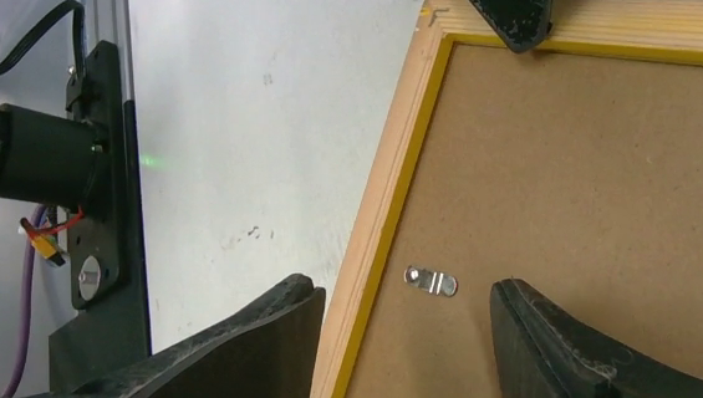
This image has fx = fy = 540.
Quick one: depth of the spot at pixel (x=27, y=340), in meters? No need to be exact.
0.45 meters
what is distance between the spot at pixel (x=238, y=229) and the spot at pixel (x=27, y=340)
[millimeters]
263 millimeters
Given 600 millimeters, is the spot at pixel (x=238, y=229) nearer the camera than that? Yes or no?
yes
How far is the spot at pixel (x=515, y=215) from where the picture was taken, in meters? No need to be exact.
0.18 meters
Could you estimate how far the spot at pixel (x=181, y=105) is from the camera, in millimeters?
368 millimeters
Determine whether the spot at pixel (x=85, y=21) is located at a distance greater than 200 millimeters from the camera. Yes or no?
yes
